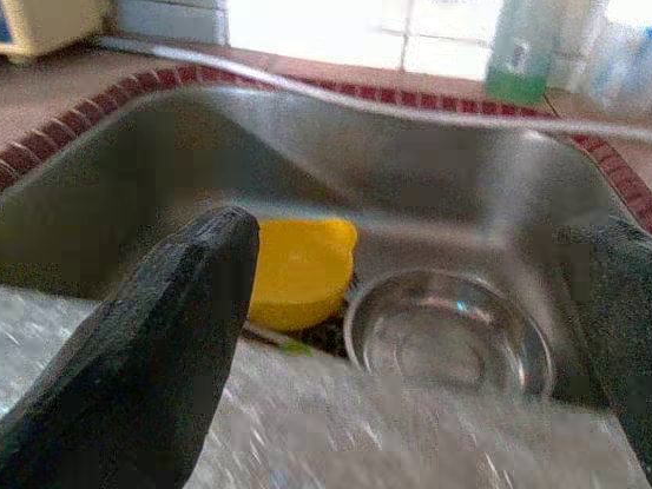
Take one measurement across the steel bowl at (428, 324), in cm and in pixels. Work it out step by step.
Real size ≈ 15.7 cm
Endpoints: (352, 307), (547, 351)
Size in pixels = √((547 − 352)² + (351 − 307)²) = 200 px
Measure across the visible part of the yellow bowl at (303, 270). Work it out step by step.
Real size ≈ 9.5 cm
Endpoints: (296, 331), (310, 219)
Size in pixels = √((310 − 296)² + (331 − 219)²) = 113 px
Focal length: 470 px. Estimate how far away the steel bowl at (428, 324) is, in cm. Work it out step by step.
Distance from the camera = focal length × real size / size in pixels = 470 × 15.7 / 200 = 36.9 cm
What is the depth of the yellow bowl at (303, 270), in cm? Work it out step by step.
Distance from the camera = focal length × real size / size in pixels = 470 × 9.5 / 113 = 39.5 cm
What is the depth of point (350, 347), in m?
0.337
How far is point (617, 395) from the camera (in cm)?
7.9
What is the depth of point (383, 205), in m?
0.469
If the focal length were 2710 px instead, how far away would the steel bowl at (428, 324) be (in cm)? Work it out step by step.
Distance from the camera = focal length × real size / size in pixels = 2710 × 15.7 / 200 = 212.7 cm
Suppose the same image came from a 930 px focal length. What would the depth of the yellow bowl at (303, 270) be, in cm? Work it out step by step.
Distance from the camera = focal length × real size / size in pixels = 930 × 9.5 / 113 = 78.2 cm
